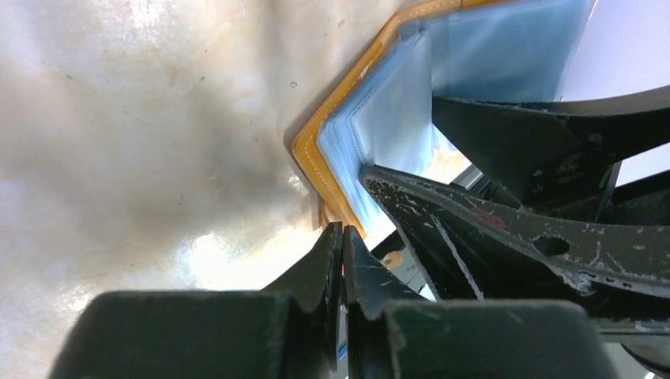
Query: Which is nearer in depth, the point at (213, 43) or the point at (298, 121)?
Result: point at (213, 43)
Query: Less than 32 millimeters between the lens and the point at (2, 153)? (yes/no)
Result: No.
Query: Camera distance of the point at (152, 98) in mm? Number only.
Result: 83
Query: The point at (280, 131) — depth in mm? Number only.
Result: 122
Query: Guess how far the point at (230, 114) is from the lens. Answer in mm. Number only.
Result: 102
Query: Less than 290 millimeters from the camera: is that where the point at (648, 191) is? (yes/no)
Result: Yes.
